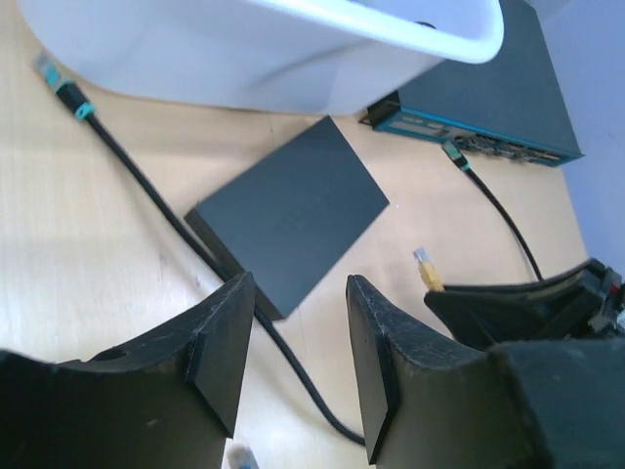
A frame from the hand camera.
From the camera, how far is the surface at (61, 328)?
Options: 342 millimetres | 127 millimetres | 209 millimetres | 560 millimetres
209 millimetres
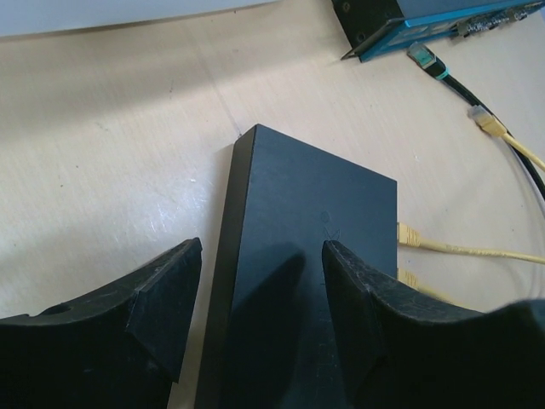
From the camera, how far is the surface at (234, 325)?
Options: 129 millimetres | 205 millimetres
129 millimetres
